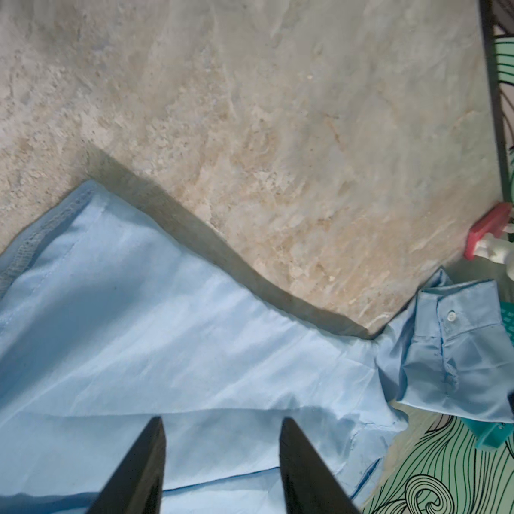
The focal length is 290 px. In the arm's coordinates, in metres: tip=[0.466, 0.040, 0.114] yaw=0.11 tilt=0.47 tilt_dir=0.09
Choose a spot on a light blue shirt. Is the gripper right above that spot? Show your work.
Light blue shirt: pixel (102, 331)
Where the gripper would land: (149, 297)
Offset right in the picture ≈ -0.026 m
Offset up in the picture ≈ -0.009 m
Picture right, in the arm's axes = (cos(yaw), sin(yaw)) = (cos(0.11), sin(0.11)) = (0.994, 0.110)
Picture up, in the arm's axes = (-sin(yaw), cos(yaw)) = (-0.110, 0.994)
Move = offset right × picture right + offset up × picture up = -0.026 × (0.994, 0.110) + (-0.009) × (-0.110, 0.994) = (-0.025, -0.012) m
Target = tip + move = (0.466, 0.040) + (-0.025, -0.012) = (0.441, 0.028) m
Distance to move = √((-0.025)² + (-0.012)²) = 0.028 m
Lined up (within 0.02 m)? 0.028 ≥ 0.02, so no
